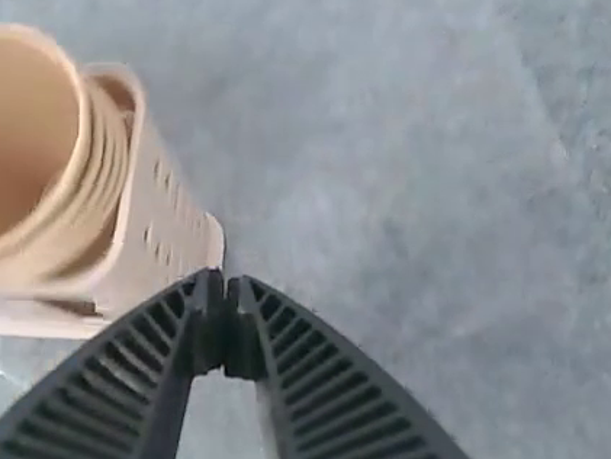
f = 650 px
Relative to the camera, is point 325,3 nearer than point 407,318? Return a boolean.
false
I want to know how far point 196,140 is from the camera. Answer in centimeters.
37.7 cm
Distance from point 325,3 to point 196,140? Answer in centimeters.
11.9 cm
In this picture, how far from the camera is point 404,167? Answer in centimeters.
36.4 cm
